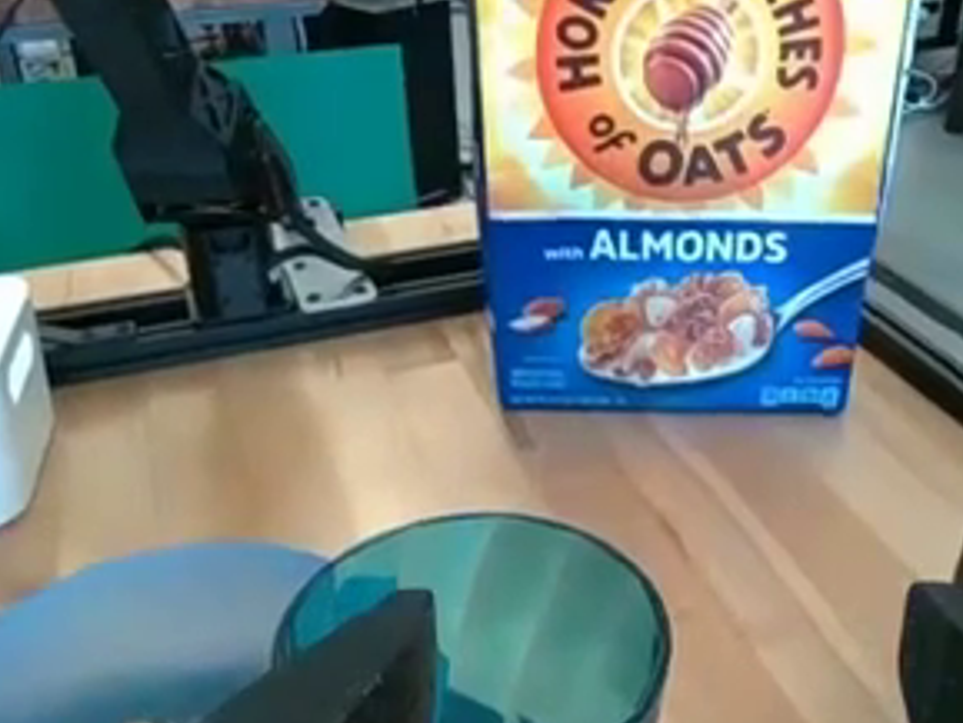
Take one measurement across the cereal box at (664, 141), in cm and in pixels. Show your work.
Physical size ≈ 19.8 cm
Edges: (484, 141), (891, 141)
Size in pixels = 891 - 484 = 407 px
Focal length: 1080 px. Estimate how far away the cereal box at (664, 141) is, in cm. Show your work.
Distance = focal length × physical size / size in pixels = 1080 × 19.8 / 407 = 52.5 cm
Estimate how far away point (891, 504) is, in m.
0.541
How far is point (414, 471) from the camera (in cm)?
57.4
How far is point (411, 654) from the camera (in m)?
0.091
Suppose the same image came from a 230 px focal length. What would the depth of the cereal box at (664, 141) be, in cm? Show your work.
Distance = focal length × physical size / size in pixels = 230 × 19.8 / 407 = 11.2 cm
